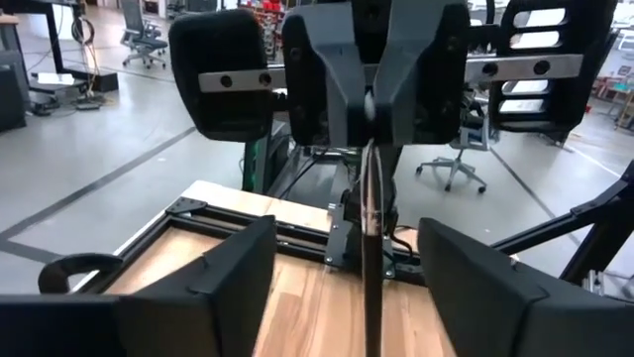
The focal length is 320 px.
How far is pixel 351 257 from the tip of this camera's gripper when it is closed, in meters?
0.486

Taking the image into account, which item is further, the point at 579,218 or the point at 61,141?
the point at 61,141

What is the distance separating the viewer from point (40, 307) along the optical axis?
0.115 ft

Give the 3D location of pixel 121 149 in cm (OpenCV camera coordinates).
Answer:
(-167.3, -27.0, 269.5)

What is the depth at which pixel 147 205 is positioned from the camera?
2.065 m

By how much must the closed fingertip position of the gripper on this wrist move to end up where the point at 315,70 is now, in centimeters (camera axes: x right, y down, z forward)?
(-1.2, -6.6, 2.8)

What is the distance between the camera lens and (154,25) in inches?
221.19

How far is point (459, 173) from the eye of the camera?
3405 millimetres

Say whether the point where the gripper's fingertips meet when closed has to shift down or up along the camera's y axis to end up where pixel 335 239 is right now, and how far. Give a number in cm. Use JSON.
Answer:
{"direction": "down", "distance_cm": 9.3}

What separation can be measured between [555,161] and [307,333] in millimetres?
5045

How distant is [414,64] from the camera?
0.100 metres

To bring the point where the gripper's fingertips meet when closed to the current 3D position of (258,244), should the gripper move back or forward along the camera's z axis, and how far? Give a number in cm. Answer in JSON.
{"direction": "back", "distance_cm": 2.5}

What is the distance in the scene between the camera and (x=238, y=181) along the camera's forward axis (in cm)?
254.1

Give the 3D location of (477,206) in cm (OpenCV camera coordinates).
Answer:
(137.8, 22.1, 276.9)

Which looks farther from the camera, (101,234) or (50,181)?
(50,181)

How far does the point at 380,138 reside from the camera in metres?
0.084

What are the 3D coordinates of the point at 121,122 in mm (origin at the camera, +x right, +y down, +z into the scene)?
(-1987, -590, 3199)

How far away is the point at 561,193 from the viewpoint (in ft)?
10.863

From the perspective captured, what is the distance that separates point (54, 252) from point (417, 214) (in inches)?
89.83

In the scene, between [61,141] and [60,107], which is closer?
[61,141]

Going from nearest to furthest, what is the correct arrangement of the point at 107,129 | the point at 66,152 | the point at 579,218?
the point at 579,218 → the point at 66,152 → the point at 107,129

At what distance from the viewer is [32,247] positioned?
1592 mm

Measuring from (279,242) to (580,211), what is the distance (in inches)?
19.29

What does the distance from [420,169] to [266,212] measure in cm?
289.8

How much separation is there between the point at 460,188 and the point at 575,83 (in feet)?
10.377

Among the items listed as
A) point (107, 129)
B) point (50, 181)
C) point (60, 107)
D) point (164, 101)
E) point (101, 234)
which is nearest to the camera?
point (101, 234)

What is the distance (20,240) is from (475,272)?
221.3 cm
